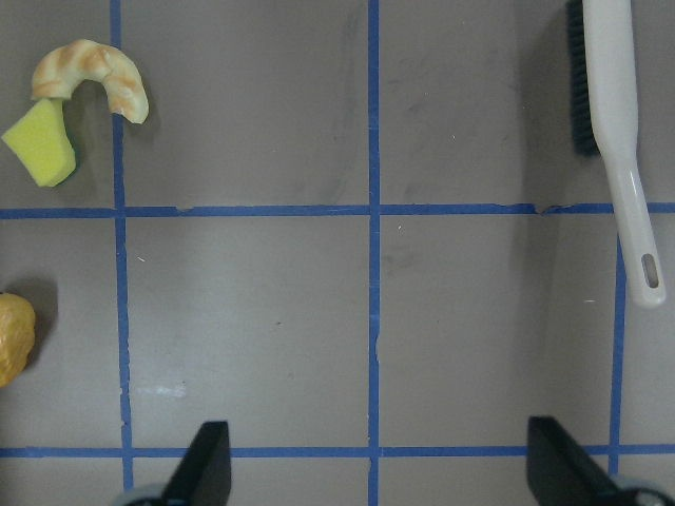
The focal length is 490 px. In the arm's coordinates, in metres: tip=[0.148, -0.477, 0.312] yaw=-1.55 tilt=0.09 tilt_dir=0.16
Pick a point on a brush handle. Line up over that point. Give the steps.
Brush handle: pixel (640, 260)
Where the gripper would land: (357, 311)
Error right in the image ≈ 0.226 m
Error up in the image ≈ 0.046 m
Image right, in the arm's axes = (cos(yaw), sin(yaw)) = (cos(-1.55), sin(-1.55)) = (0.021, -1.000)
Image up, in the arm's axes = (-sin(yaw), cos(yaw)) = (1.000, 0.021)
Move = error right × image right + error up × image up = 0.226 × (0.021, -1.000) + 0.046 × (1.000, 0.021) = (0.051, -0.225) m
Goal = tip + move = (0.148, -0.477) + (0.051, -0.225) = (0.199, -0.702) m
Length of the move = √(0.051² + (-0.225)²) = 0.231 m
Lined up before moving (within 0.02 m)? 0.231 ≥ 0.02, so no
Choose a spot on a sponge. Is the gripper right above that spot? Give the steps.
Sponge: pixel (38, 141)
Where the gripper would land: (357, 311)
Error right in the image ≈ -0.289 m
Error up in the image ≈ 0.163 m
Image right, in the arm's axes = (cos(yaw), sin(yaw)) = (cos(-1.55), sin(-1.55)) = (0.021, -1.000)
Image up, in the arm's axes = (-sin(yaw), cos(yaw)) = (1.000, 0.021)
Move = error right × image right + error up × image up = -0.289 × (0.021, -1.000) + 0.163 × (1.000, 0.021) = (0.157, 0.292) m
Goal = tip + move = (0.148, -0.477) + (0.157, 0.292) = (0.305, -0.185) m
Length of the move = √(0.157² + 0.292²) = 0.332 m
Lined up (within 0.02 m)? 0.332 ≥ 0.02, so no
